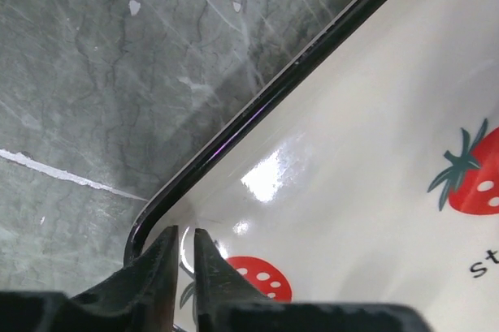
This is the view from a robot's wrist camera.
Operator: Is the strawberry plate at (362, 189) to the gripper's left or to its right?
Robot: It's right for the strawberry plate.
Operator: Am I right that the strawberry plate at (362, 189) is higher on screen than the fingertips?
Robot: Yes.
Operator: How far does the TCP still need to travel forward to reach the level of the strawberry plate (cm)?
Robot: 2.3 cm.
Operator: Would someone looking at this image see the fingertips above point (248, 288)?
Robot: Yes.
